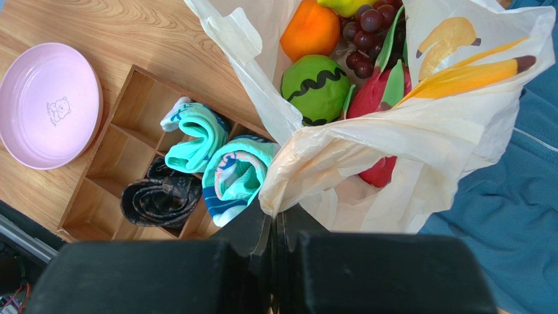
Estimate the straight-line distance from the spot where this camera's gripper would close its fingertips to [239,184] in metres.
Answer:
0.159

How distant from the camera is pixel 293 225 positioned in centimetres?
8.7

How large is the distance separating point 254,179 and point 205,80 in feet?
0.605

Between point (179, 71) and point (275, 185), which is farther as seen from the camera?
point (179, 71)

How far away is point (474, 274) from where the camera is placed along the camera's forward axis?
3.1cm

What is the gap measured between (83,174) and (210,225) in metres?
0.193

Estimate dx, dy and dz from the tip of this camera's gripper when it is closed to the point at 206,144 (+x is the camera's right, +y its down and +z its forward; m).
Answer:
(-0.072, -0.029, 0.147)

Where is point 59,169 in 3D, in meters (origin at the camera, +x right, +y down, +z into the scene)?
(-0.356, 0.022, 0.458)

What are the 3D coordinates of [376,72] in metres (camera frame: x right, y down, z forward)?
(0.100, -0.083, 0.278)

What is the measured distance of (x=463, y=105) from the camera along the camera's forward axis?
105mm

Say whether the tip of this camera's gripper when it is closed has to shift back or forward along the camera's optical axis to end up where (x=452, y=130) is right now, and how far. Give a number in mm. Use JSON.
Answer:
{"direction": "back", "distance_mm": 47}

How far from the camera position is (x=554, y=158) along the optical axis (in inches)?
11.26

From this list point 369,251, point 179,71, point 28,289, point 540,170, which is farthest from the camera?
point 28,289

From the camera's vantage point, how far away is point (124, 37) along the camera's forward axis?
0.441m

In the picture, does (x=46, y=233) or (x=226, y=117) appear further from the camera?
(x=46, y=233)

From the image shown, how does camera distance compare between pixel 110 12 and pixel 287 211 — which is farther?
pixel 110 12

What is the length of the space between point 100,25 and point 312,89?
387 mm

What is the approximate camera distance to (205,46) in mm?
409

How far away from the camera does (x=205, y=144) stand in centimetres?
29.9

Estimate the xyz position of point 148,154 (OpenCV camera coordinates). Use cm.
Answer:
(-18.9, -0.3, 41.8)

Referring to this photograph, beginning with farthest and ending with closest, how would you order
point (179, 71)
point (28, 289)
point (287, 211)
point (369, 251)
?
point (28, 289) → point (179, 71) → point (287, 211) → point (369, 251)

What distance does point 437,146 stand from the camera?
4.00 inches

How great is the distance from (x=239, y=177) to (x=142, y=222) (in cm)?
13.4

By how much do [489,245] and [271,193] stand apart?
317mm

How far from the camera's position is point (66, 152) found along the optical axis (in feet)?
1.462

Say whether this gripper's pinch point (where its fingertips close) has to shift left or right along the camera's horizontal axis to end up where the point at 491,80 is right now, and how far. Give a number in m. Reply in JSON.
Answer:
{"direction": "right", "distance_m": 0.084}

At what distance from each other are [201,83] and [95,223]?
0.895 ft
